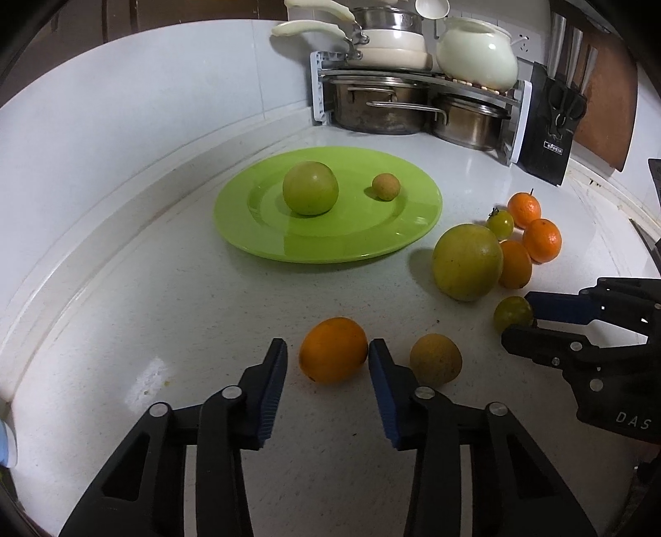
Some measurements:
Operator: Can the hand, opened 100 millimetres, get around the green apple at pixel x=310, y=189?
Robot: yes
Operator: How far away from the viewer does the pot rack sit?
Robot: It's 366 millimetres away.
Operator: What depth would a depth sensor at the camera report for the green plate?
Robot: Looks like 206 millimetres.
